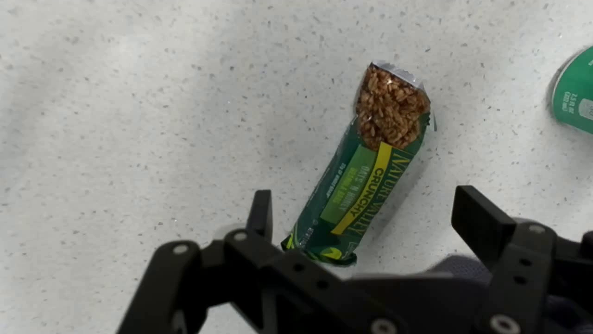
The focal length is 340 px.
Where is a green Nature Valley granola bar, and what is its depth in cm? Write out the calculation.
Pixel: (383, 136)
Edges: (334, 155), (395, 185)
Span in pixels = √((395 − 334)² + (185 − 155)²) = 68 px
True span ≈ 4.1 cm
Depth = focal length × true span ÷ span in pixels = 340 × 4.1 ÷ 68 = 20.5 cm
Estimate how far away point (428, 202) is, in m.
0.244
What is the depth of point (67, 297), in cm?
23.7
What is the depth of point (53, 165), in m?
0.196
